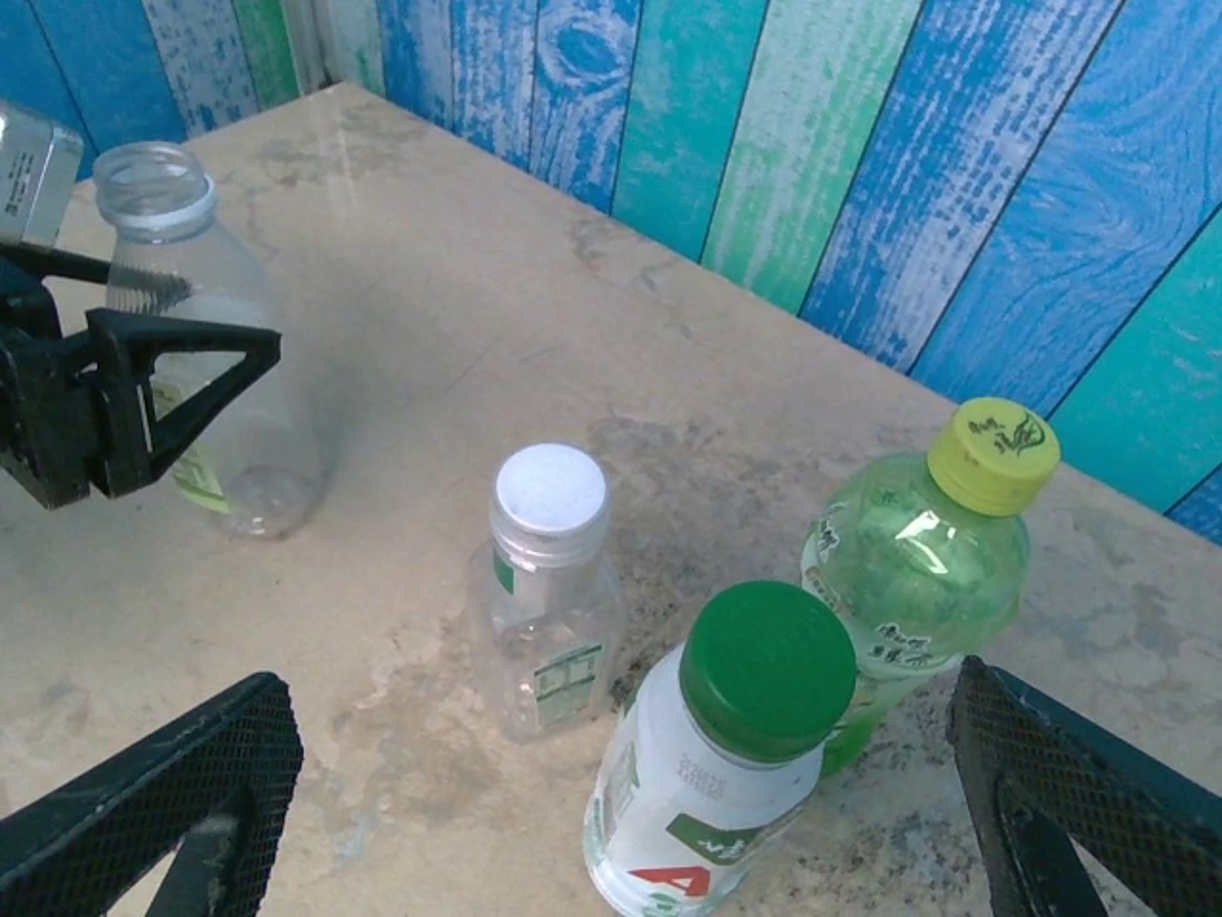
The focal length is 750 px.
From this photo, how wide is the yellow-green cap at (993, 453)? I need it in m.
0.03 m
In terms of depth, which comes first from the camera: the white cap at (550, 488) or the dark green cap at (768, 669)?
the dark green cap
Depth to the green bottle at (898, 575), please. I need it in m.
0.22 m
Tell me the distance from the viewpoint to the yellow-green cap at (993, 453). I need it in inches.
8 in
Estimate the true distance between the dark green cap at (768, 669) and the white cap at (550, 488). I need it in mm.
101 mm
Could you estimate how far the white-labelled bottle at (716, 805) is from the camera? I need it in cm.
19 cm
